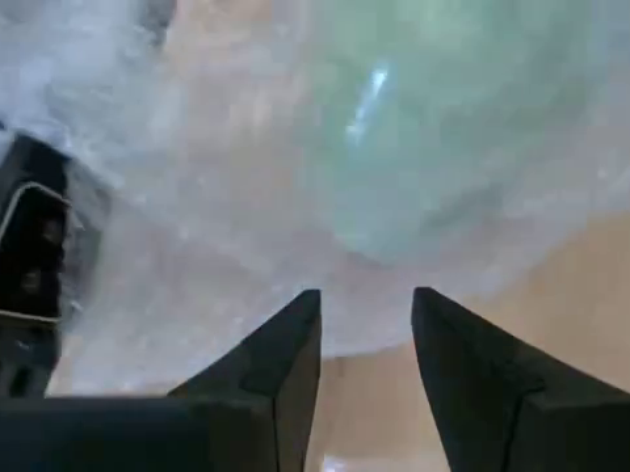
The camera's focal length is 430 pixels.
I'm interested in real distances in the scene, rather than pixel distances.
**Question:** What is the Euclidean distance between the spot at pixel column 567, row 370 and the spot at pixel column 534, row 109?
**Answer:** Looks like 15.9cm.

**Question:** What is the true 3D distance from the spot at pixel column 331, row 160 to the spot at pixel column 446, row 283?
**Answer:** approx 7.4cm

**Question:** Could you work out the distance between the spot at pixel column 134, row 435 and the spot at pixel column 482, row 300?
**Answer:** Approximately 16.0cm.

**Question:** depth of the spot at pixel column 482, row 300
**Answer:** That's 17.2cm.

**Question:** Where along the depth axis is the spot at pixel column 446, row 283, counting from the camera?
**Answer:** It's roughly 17.5cm from the lens.

